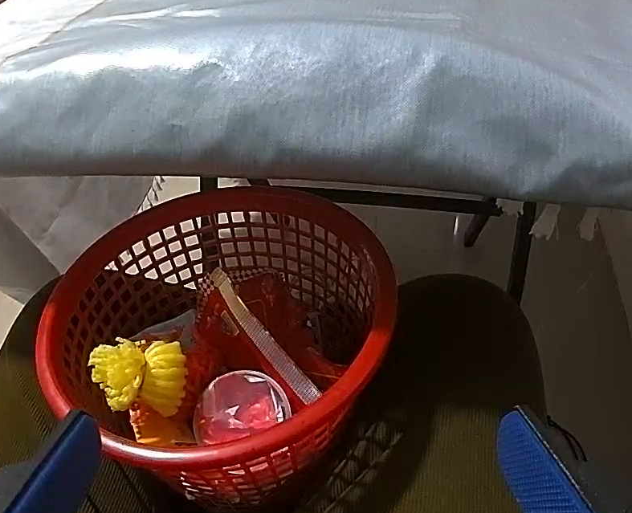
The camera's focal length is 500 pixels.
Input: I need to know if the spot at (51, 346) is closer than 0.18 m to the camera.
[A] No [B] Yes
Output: [A]
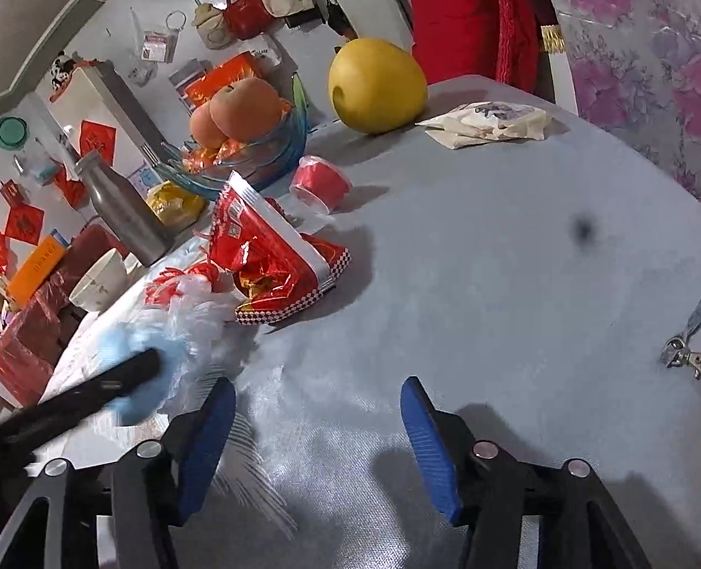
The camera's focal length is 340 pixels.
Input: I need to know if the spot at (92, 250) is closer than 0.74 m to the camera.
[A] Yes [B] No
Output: [B]
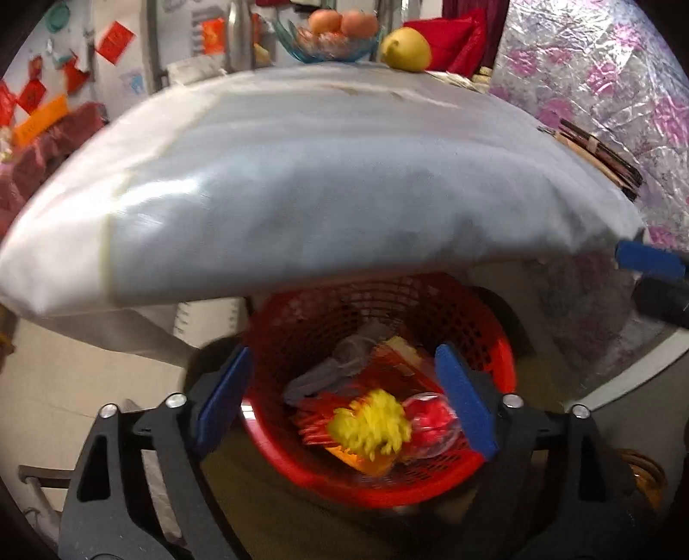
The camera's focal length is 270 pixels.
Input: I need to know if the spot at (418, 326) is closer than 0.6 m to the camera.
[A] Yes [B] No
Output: [A]
